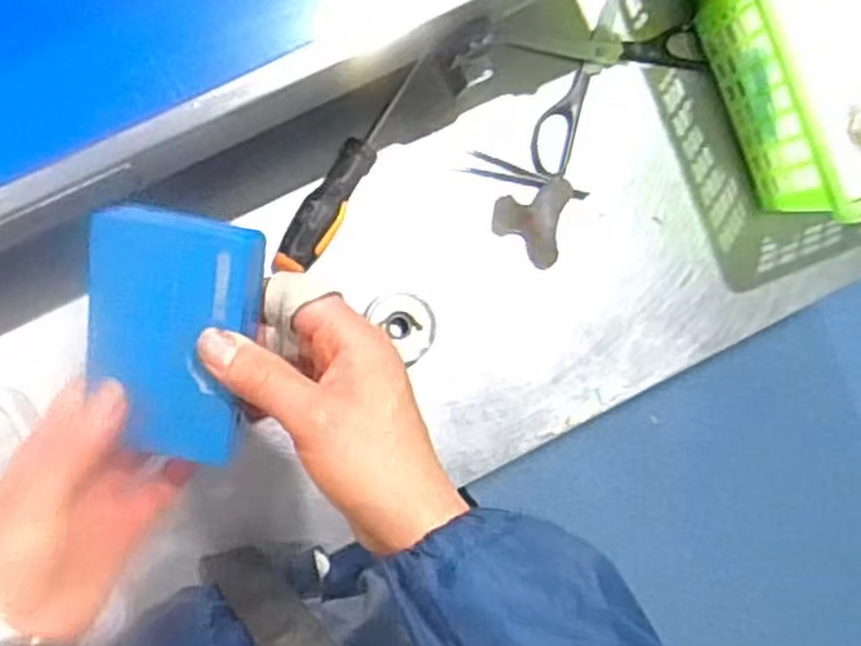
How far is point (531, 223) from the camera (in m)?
0.58
